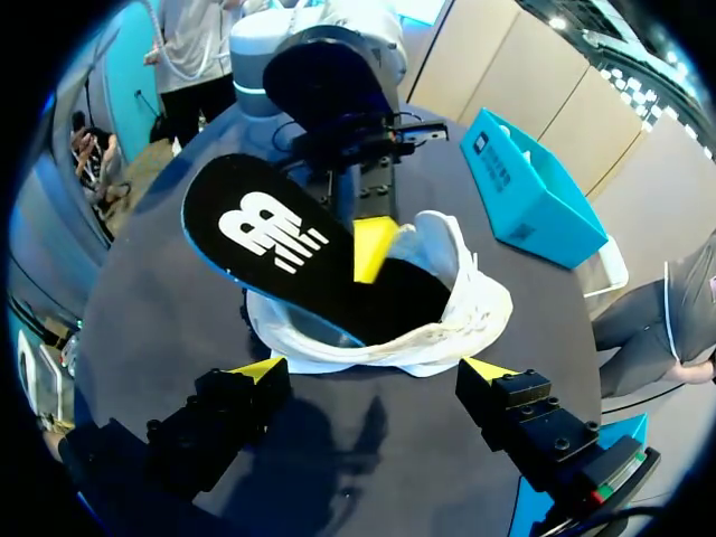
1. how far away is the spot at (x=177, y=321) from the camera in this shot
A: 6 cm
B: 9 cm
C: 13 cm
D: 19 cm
D: 19 cm
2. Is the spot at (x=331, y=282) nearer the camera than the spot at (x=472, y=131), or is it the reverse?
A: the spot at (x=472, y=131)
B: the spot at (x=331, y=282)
B: the spot at (x=331, y=282)
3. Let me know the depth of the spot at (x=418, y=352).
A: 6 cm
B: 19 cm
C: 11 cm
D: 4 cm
B: 19 cm
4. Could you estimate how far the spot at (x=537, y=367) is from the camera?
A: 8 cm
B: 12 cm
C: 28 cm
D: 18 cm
C: 28 cm
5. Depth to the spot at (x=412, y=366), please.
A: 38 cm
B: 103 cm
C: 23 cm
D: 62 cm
C: 23 cm
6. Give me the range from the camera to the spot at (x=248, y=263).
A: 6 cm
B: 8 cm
B: 8 cm
